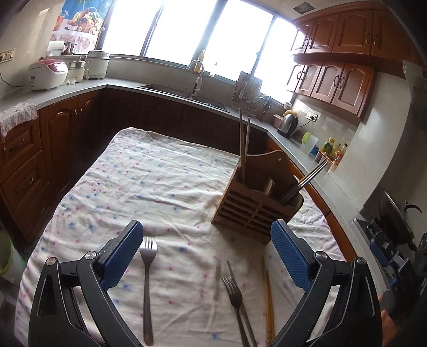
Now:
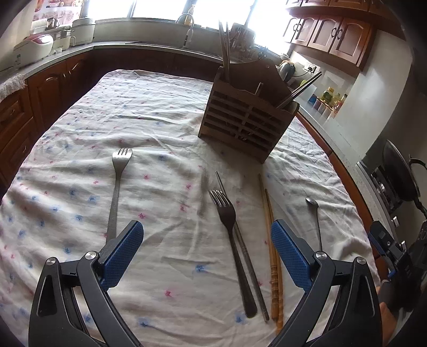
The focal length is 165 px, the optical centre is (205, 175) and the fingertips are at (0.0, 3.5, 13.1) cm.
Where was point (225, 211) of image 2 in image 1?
[234, 296]
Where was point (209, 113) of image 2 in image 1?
[223, 207]
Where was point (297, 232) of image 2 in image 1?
[290, 302]
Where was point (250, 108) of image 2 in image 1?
[260, 205]
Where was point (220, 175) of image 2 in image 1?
[230, 263]
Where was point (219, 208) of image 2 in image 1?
[230, 294]
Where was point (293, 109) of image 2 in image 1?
[298, 205]
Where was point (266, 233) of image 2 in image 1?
[265, 307]
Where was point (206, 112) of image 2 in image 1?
[220, 205]
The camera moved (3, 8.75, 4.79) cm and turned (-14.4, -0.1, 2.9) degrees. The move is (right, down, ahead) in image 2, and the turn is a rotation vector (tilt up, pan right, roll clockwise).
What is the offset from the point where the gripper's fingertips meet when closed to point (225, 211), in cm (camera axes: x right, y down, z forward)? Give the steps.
In image 1: (234, 296)
Lens distortion: too large to triangulate
Estimated depth ≈ 20.1 cm
Right of the camera = (x - centre x) × depth / focal length = (225 - 205) × 20.1 / 165 = 2.4 cm
Down from the camera = (y - centre y) × depth / focal length = (211 - 175) × 20.1 / 165 = 4.4 cm
From the fingertips = (right, down, depth) - fingertips = (2.4, 4.4, 20.1) - (0.0, 3.5, 13.1) = (2.4, 0.9, 7.0) cm
Between the fingers? no
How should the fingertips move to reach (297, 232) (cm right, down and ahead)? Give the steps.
In image 1: (290, 302)
Lens distortion: too large to triangulate
Estimated depth ≈ 22.1 cm
Right of the camera ≈ 14.6 cm
Down from the camera ≈ 9.1 cm
From the fingertips = (right, down, depth) - fingertips = (14.6, 9.1, 22.1) - (0.0, 3.5, 13.1) = (14.6, 5.6, 9.0) cm
Between the fingers? no
